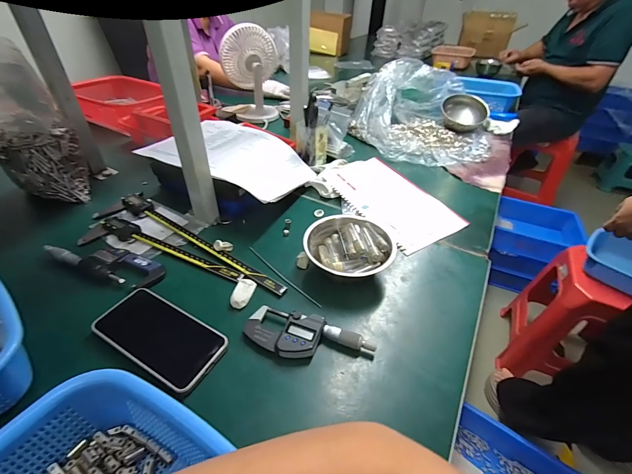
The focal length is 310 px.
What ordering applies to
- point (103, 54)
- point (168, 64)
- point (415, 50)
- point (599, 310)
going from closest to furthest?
point (168, 64) → point (599, 310) → point (103, 54) → point (415, 50)

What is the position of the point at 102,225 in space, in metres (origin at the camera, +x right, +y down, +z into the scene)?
(-0.360, -0.020, 0.524)

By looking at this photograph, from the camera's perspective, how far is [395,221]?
55.8cm

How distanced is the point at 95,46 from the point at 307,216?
1.814 m

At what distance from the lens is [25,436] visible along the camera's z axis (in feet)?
0.786

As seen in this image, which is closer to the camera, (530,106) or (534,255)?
(534,255)

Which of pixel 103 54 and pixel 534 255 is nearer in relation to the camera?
pixel 534 255

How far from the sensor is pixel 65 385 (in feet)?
0.838

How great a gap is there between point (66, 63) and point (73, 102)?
51.35 inches

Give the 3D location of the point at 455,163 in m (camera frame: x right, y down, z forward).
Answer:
(0.344, -0.181, 0.770)

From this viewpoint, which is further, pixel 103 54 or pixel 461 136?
pixel 103 54

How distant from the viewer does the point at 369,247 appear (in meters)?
0.441

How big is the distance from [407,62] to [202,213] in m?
0.755

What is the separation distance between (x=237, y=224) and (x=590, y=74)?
75.85 inches

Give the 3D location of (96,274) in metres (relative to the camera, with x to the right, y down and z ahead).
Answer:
(-0.304, 0.052, 0.432)

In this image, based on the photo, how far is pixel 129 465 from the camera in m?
0.268

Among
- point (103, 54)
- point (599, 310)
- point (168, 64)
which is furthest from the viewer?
point (103, 54)

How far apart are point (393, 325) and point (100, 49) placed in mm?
2078

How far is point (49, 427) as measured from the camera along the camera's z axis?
252 mm

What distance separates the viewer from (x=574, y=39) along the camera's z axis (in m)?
1.578

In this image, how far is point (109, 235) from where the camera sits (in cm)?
51.6

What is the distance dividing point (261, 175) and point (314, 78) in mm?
1116

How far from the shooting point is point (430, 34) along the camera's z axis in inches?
79.57
